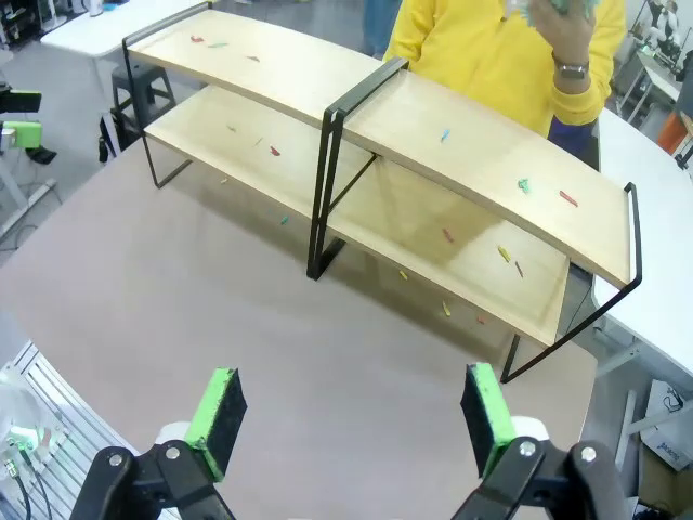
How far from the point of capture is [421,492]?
0.54 meters

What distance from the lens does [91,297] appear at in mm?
629

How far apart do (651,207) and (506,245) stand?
2.955 ft

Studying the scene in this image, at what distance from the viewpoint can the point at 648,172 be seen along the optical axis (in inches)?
45.54

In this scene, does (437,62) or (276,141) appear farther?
(437,62)

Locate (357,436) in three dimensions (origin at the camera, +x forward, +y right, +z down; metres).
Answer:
(0.577, 0.017, 0.264)

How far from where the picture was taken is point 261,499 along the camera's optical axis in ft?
1.65

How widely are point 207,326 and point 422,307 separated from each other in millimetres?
390

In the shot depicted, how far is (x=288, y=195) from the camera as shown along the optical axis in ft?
1.99

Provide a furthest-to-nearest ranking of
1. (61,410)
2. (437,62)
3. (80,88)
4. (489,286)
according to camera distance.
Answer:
1. (80,88)
2. (437,62)
3. (61,410)
4. (489,286)

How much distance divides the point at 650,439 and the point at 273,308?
70.56 inches

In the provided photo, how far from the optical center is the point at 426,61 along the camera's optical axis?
80.8 centimetres

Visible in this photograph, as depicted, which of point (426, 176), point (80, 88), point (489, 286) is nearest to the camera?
point (426, 176)

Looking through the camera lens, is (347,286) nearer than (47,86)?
Yes

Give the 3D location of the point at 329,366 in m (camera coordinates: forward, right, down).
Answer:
(0.633, -0.028, 0.163)

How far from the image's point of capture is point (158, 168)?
814mm

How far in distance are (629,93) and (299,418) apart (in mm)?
4812

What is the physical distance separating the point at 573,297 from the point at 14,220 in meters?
3.06

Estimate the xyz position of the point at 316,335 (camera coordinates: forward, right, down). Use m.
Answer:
(0.660, -0.051, 0.114)

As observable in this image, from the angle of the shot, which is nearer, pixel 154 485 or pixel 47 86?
pixel 154 485

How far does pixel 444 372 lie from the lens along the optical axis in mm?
652

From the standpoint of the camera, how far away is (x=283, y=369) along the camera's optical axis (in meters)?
0.62

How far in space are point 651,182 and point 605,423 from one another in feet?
3.46
